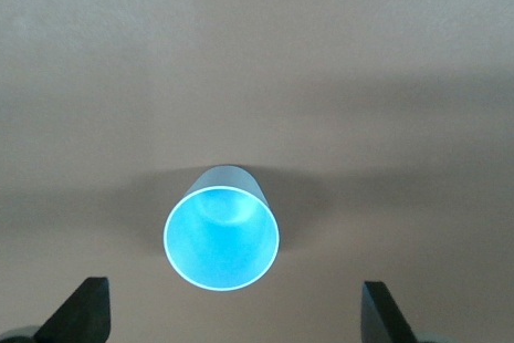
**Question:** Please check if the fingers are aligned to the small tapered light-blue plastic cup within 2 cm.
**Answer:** no

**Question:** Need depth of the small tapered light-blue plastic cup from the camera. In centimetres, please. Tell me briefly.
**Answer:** Roughly 36 cm from the viewpoint.

